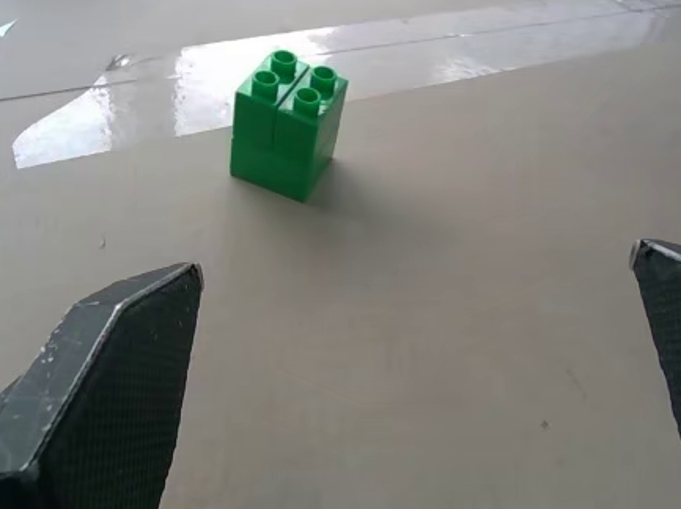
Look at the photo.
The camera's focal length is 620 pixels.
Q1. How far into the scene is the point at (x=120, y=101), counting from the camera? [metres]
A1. 0.256

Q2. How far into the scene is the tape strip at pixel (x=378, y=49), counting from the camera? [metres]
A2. 0.318

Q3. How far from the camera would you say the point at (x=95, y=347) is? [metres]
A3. 0.069

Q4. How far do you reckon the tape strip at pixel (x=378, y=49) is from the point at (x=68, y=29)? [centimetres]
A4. 14.8

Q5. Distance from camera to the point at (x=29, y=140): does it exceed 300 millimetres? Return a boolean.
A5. false

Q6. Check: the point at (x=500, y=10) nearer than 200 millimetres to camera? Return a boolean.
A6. false

